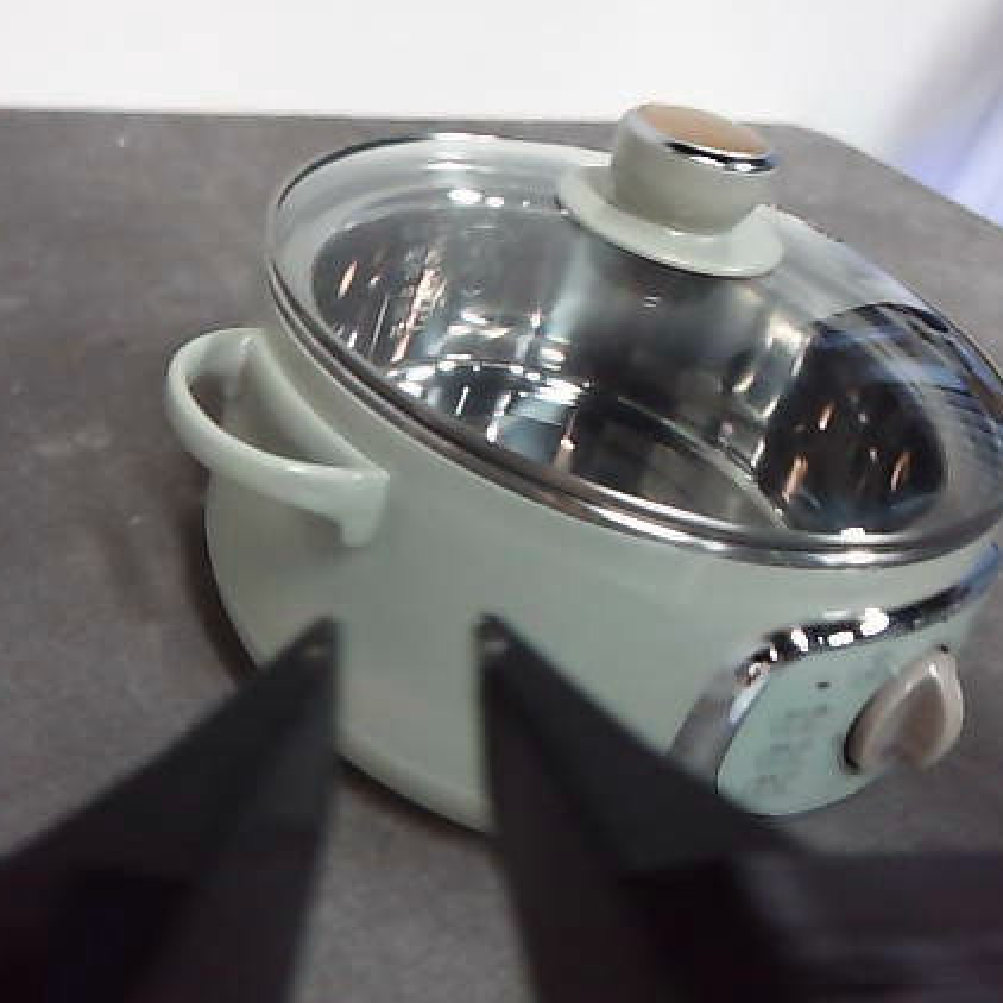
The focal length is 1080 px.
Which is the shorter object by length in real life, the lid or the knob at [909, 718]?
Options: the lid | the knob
the knob
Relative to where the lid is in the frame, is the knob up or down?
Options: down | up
down
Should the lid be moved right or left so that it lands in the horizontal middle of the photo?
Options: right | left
left
